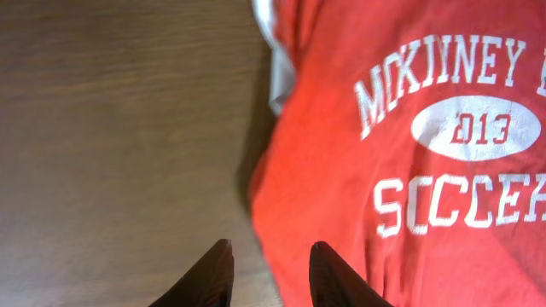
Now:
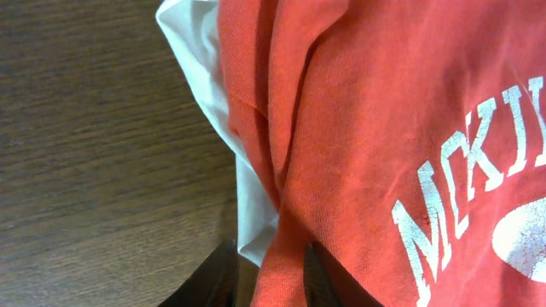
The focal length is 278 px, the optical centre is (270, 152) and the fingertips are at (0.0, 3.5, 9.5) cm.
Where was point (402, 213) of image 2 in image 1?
[358, 88]
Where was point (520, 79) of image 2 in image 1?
[436, 33]
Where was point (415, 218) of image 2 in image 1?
[366, 91]
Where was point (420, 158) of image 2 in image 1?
[373, 62]
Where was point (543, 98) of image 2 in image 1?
[451, 48]
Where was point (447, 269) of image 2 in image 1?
[381, 123]
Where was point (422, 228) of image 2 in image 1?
[370, 96]
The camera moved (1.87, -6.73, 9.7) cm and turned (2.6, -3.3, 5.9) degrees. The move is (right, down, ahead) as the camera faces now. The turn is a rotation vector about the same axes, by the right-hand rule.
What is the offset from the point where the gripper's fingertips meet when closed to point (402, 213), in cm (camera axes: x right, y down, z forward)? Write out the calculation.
Match in image 1: (358, 88)
Lens distortion: small
Without the rotation = (358, 88) rotated by (-2.6, 3.3, -5.9) degrees = (368, 90)
Disparity in y = 90 − 213 = -123 px
Pixels from centre = 90 − 152 = -62 px
Depth = (focal length × move down − pixels from centre × move ahead) / disparity = (278 × (-6.73) − (-62) × 9.7) / (-123) = (-1870.94 − (-601.4)) / (-123) = -1269.54 / (-123) = 10.3 cm
Right of the camera = (x − centre x) × depth / focal length = (402 − 270) × 10.3 / 278 = 4.9 cm
Down from the camera = (y − centre y) × depth / focal length = (213 − 152) × 10.3 / 278 = 2.3 cm
From the fingertips = (right, down, depth) − fingertips = (4.9, 2.3, 10.3) − (0.0, 3.5, 9.5) = (4.9, -1.2, 0.8) cm
Between the fingers? maybe
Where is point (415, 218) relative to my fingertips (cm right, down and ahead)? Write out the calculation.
Match in image 1: (366, 91)
Lens distortion: small
Without the rotation = (366, 91) rotated by (-2.6, 3.3, -5.9) degrees = (377, 92)
Disparity in y = 92 − 218 = -126 px
Pixels from centre = 92 − 152 = -60 px
Depth = (focal length × move down − pixels from centre × move ahead) / disparity = (278 × (-6.73) − (-60) × 9.7) / (-126) = (-1870.94 − (-582)) / (-126) = -1288.94 / (-126) = 10.2 cm
Right of the camera = (x − centre x) × depth / focal length = (415 − 270) × 10.2 / 278 = 5.3 cm
Down from the camera = (y − centre y) × depth / focal length = (218 − 152) × 10.2 / 278 = 2.4 cm
From the fingertips = (right, down, depth) − fingertips = (5.3, 2.4, 10.2) − (0.0, 3.5, 9.5) = (5.3, -1.1, 0.7) cm
Between the fingers? no
